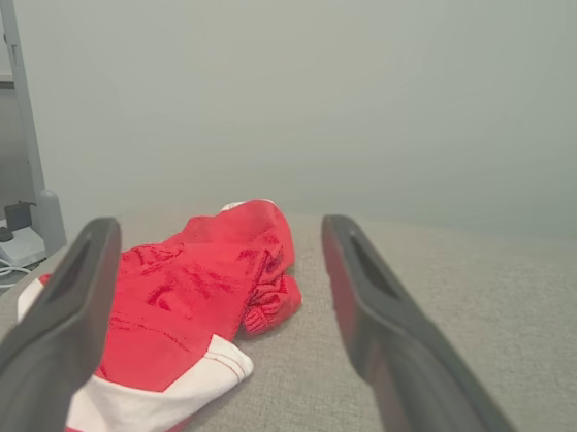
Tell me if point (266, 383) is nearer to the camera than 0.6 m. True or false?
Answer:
True
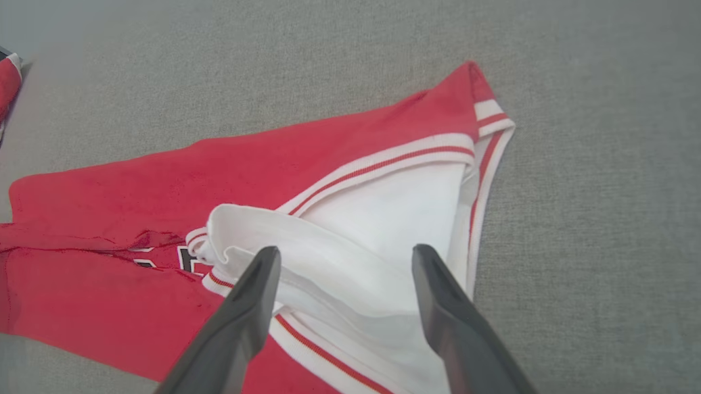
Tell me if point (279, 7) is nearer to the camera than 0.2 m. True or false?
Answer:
False
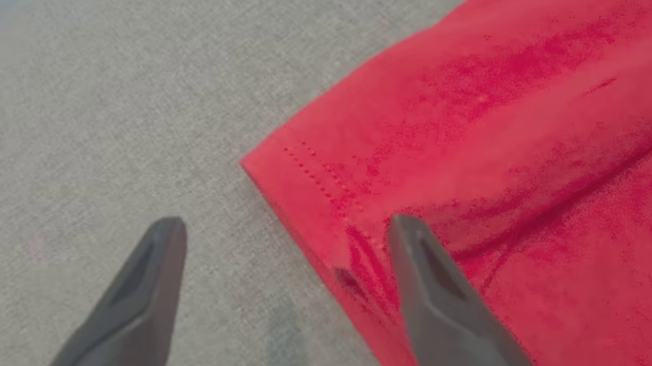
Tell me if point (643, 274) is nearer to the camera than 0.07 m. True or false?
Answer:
False
